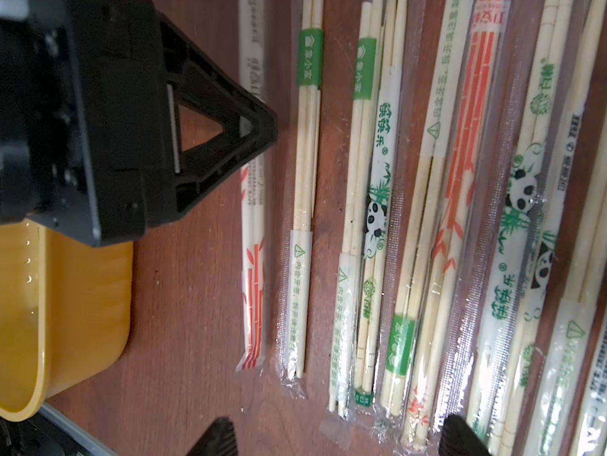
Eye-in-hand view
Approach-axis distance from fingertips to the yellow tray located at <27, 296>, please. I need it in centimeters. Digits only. 19.8
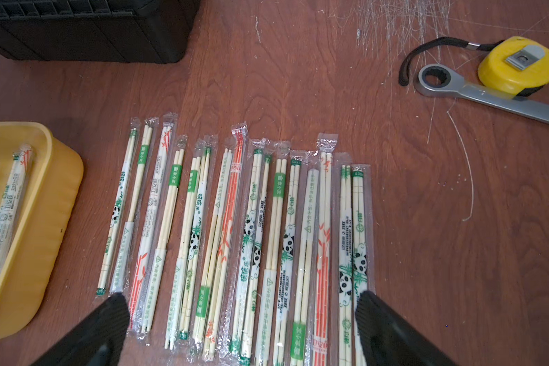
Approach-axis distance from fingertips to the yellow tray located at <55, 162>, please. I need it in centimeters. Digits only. 19.3
